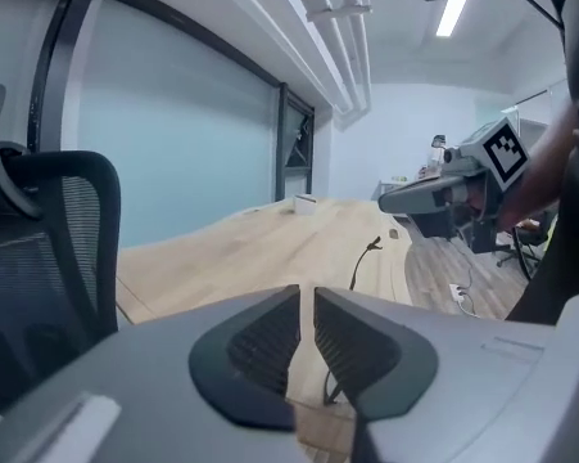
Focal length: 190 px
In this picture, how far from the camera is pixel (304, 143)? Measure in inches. roughly 110.7 in
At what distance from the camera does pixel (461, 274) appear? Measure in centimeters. roughly 160.9 cm
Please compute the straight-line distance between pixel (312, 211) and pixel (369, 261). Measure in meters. roughly 0.518 m
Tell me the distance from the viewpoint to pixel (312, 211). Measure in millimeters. roughly 997 mm
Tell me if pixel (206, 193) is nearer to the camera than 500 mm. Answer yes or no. no
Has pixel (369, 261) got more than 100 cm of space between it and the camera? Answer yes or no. no
